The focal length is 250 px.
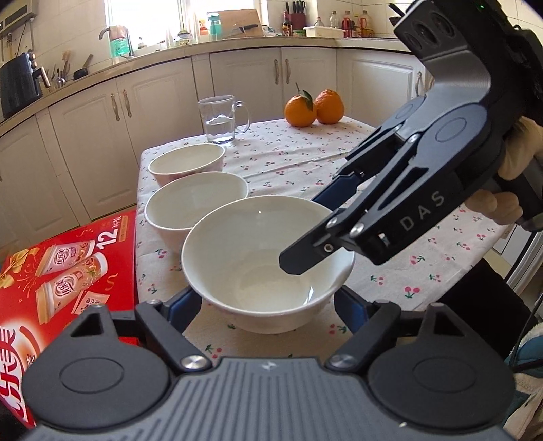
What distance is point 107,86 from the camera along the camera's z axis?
2.763ft

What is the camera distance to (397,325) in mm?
82

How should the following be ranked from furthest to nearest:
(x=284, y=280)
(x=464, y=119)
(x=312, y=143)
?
1. (x=312, y=143)
2. (x=284, y=280)
3. (x=464, y=119)

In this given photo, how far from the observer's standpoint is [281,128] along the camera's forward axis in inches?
22.77

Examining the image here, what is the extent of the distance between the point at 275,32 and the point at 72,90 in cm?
133.9

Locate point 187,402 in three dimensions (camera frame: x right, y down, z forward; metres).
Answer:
(-0.017, 0.037, 0.042)

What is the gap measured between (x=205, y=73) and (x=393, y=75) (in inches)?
35.46

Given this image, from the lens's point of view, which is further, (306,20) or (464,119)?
(306,20)

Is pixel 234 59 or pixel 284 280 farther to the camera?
pixel 234 59

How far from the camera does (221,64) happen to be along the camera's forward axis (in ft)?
3.367

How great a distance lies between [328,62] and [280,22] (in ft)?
1.861

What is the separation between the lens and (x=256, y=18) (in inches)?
50.33

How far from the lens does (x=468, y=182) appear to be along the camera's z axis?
66 millimetres

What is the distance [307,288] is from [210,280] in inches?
2.47

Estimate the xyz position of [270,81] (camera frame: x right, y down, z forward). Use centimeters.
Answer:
(0.7, -77.5, 117.7)

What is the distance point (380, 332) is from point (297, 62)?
144.1 centimetres

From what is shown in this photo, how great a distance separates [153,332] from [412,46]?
0.641 ft

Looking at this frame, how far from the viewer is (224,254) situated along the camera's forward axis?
177mm

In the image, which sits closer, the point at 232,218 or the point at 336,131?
the point at 232,218

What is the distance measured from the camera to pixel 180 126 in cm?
112.2

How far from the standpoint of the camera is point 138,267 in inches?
9.59

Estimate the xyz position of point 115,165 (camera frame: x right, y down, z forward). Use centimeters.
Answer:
(-76.6, -31.3, 107.2)

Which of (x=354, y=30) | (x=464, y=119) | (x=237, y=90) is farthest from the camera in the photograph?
(x=354, y=30)
